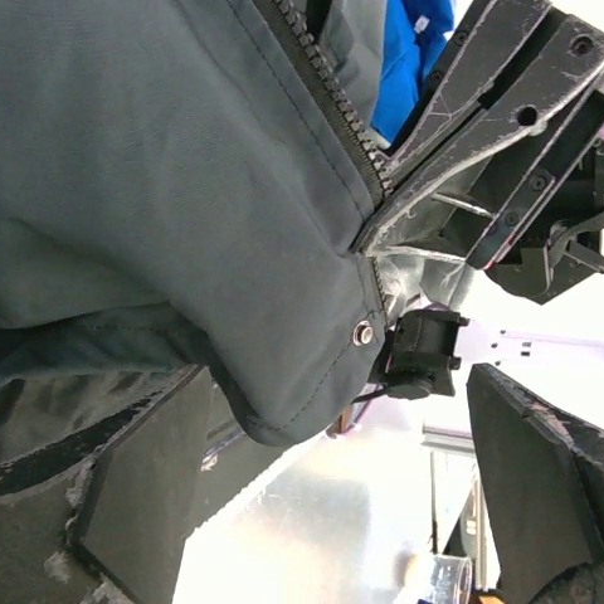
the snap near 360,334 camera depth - 21.1 cm
